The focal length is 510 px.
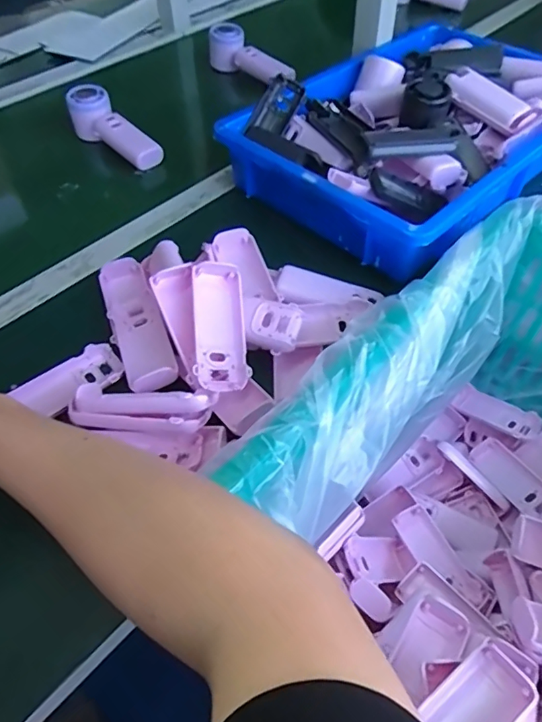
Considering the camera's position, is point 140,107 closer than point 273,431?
No

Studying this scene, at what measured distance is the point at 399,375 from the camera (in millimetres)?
383

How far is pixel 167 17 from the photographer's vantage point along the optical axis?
960 mm

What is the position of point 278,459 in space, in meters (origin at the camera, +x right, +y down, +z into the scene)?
(0.005, 0.064, 0.334)

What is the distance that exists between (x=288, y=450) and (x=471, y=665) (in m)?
0.196

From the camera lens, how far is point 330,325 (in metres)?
0.465

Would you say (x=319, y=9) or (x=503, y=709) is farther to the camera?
(x=319, y=9)

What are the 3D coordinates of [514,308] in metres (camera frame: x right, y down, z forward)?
(0.268, -0.057, 0.561)

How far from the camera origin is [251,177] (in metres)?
0.584

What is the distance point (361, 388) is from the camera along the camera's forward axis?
378 mm

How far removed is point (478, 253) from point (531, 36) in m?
1.021

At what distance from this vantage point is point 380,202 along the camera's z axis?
0.511 meters

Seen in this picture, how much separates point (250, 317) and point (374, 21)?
0.504m

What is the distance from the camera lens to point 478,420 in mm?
654

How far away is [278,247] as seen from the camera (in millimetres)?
702

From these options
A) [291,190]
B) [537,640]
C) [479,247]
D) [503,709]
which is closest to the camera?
[503,709]

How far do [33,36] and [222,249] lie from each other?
2.379 ft

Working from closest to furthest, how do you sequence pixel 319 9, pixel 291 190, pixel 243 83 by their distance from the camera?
pixel 291 190
pixel 243 83
pixel 319 9

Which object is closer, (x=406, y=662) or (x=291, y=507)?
(x=291, y=507)

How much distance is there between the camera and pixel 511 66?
63.8 centimetres

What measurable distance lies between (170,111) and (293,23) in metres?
0.745

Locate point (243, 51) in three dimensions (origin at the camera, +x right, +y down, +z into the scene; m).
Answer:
(-0.045, -0.502, 0.829)

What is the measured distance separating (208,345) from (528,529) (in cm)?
34.6
